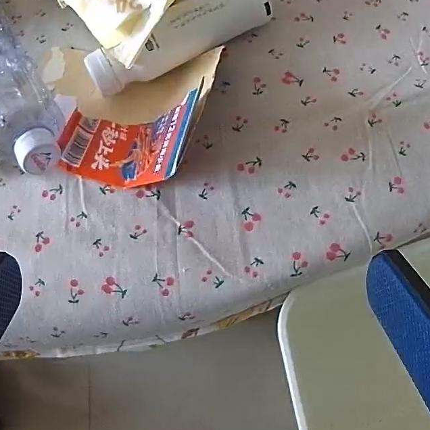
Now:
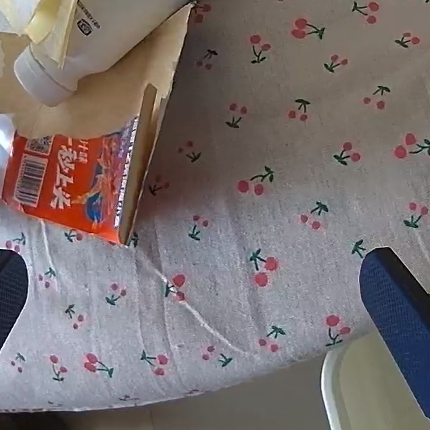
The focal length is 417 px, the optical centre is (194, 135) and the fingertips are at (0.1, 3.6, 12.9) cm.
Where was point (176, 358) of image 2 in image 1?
[181, 280]
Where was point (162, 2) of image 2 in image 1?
[199, 43]
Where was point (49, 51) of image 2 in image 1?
[118, 56]
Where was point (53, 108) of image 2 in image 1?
[104, 99]
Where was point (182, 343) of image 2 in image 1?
[188, 267]
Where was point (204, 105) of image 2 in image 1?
[218, 114]
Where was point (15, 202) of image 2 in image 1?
[61, 161]
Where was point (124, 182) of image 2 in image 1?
[164, 151]
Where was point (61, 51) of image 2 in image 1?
[131, 57]
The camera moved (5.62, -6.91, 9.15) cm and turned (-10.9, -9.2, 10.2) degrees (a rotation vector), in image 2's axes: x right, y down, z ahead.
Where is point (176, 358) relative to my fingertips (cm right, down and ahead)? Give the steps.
Same point in image 1: (181, 280)
Lens distortion: too large to triangulate
Depth: about 18.6 cm
Right of the camera: about -0.9 cm
Down from the camera: about 11.1 cm
From the fingertips = (right, down, depth) - fingertips = (-0.9, 11.1, 18.6) - (0.1, 3.6, 12.9) = (-1.0, 7.5, 5.7) cm
Between the fingers? no
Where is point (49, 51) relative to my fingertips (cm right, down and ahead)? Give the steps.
Same point in image 1: (118, 56)
Lens distortion: significant, but it mostly cancels in the depth
With the camera's turn undone = (118, 56) rotated by (10.9, 9.2, -10.2) degrees = (163, -18)
Shift in x = 163 - 49 = 114 px
Pixels from centre = 163 - 194 = -31 px
Depth = (focal length * move right - pixels from centre * move ahead) / shift = (417 * 5.62 - (-31) * 9.15) / 114 = (2343.54 - (-283.65)) / 114 = 2627.19 / 114 = 23.0 cm
Right of the camera: about -8.5 cm
Down from the camera: about -4.9 cm
From the fingertips = (right, down, depth) - fingertips = (-8.5, -4.9, 23.0) - (0.1, 3.6, 12.9) = (-8.6, -8.5, 10.1) cm
Between the fingers? no
